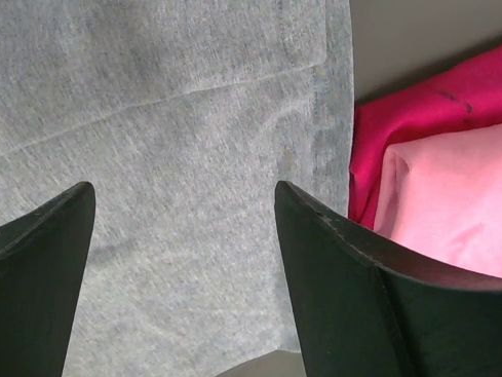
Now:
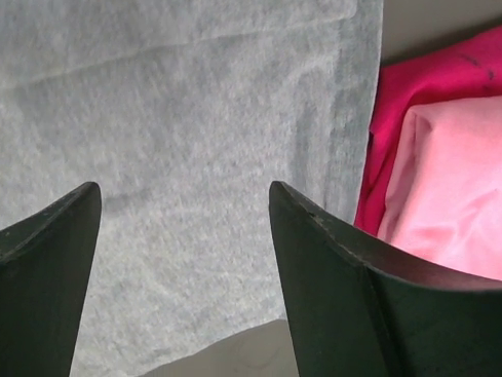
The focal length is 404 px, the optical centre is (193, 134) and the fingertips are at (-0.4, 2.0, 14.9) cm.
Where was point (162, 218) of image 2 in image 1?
[151, 264]
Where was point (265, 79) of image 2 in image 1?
[241, 127]
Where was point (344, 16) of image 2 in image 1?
[314, 63]
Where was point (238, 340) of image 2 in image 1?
[238, 371]
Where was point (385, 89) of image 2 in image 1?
[362, 130]
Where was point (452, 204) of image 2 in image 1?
[435, 242]
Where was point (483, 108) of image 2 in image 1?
[460, 145]
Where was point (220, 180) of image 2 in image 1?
[205, 224]
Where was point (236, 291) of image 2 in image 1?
[232, 326]
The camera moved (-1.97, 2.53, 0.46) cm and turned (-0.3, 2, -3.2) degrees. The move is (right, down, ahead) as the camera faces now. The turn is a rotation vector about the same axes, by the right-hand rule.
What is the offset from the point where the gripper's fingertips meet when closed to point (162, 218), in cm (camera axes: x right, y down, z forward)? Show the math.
In image 1: (151, 264)
Lens distortion: small
Without the rotation = (151, 264) rotated by (0.3, -2, 3.2) degrees = (130, 259)
Disparity in y = 259 − 218 = 41 px
Pixels from centre = 259 − 134 = 125 px
Depth = (focal length × move down − pixels from centre × move ahead) ÷ disparity = (404 × 2.53 − 125 × 0.46) ÷ 41 = (1022.12 − 57.5) ÷ 41 = 964.62 ÷ 41 = 23.5 cm
Right of the camera = (x − centre x) × depth ÷ focal length = (162 − 193) × 23.5 ÷ 404 = -1.8 cm
Down from the camera = (y − centre y) × depth ÷ focal length = (218 − 134) × 23.5 ÷ 404 = 4.9 cm
Offset = (right, down, depth) − fingertips = (-1.8, 4.9, 23.5) − (-0.4, 2.0, 14.9) = (-1.4, 2.9, 8.6) cm
Between the fingers? no
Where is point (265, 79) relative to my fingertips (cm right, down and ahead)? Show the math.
In image 1: (241, 127)
Lens distortion: small
Without the rotation = (241, 127) rotated by (0.3, -2, 3.2) degrees = (227, 127)
Disparity in y = 127 − 79 = 48 px
Pixels from centre = 127 − 134 = -7 px
Depth = (focal length × move down − pixels from centre × move ahead) ÷ disparity = (404 × 2.53 − (-7) × 0.46) ÷ 48 = (1022.12 − (-3.22)) ÷ 48 = 1025.34 ÷ 48 = 21.4 cm
Right of the camera = (x − centre x) × depth ÷ focal length = (265 − 193) × 21.4 ÷ 404 = 3.8 cm
Down from the camera = (y − centre y) × depth ÷ focal length = (79 − 134) × 21.4 ÷ 404 = -2.9 cm
Offset = (right, down, depth) − fingertips = (3.8, -2.9, 21.4) − (-0.4, 2.0, 14.9) = (4.2, -4.9, 6.5) cm
Between the fingers? no
